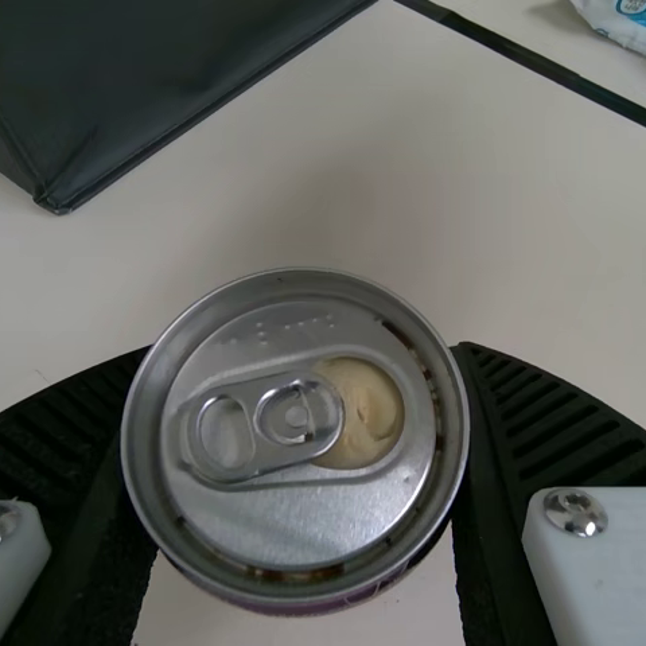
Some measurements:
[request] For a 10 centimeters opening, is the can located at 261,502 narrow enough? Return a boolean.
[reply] true
